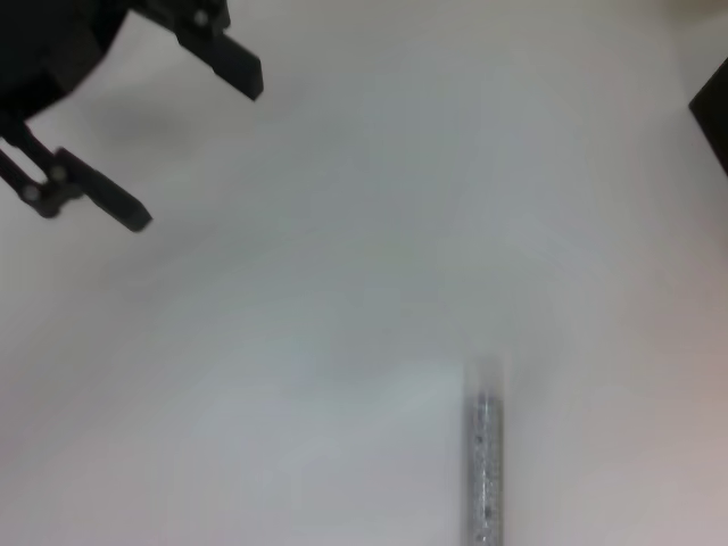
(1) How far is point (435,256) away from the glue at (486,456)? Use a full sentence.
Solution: The actual distance between point (435,256) and the glue at (486,456) is close to 8.8 cm.
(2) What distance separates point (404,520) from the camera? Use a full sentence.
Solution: The range from the camera to point (404,520) is 28.0 cm.
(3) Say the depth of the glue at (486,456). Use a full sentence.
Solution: In this image, the depth of the glue at (486,456) is roughly 28.2 cm.
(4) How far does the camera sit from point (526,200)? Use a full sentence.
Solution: The z-distance from the camera to point (526,200) is 31.2 cm.
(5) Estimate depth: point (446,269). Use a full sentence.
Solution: From the lens, point (446,269) is about 30.6 cm away.
